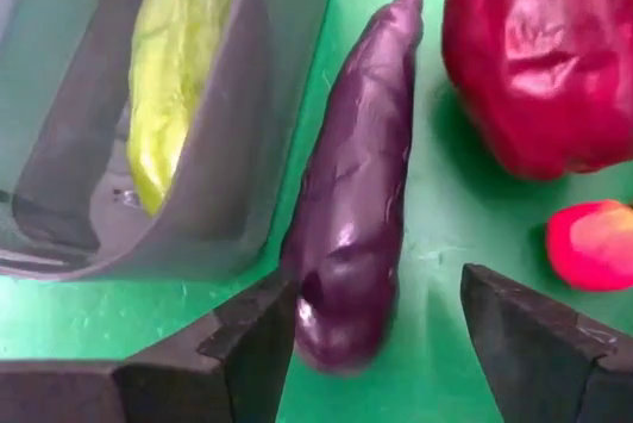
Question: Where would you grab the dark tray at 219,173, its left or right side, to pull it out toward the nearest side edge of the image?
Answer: Left.

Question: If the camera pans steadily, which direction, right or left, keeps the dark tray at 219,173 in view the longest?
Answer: Left.

